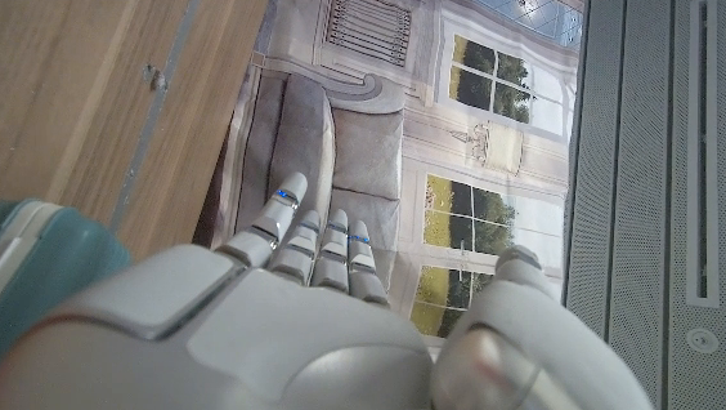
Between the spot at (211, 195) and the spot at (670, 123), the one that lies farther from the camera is the spot at (670, 123).
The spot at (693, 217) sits 933 millimetres from the camera.
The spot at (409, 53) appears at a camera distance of 702 millimetres.
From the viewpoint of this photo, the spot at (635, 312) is 1022 millimetres away.
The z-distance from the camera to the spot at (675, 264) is 948 millimetres.
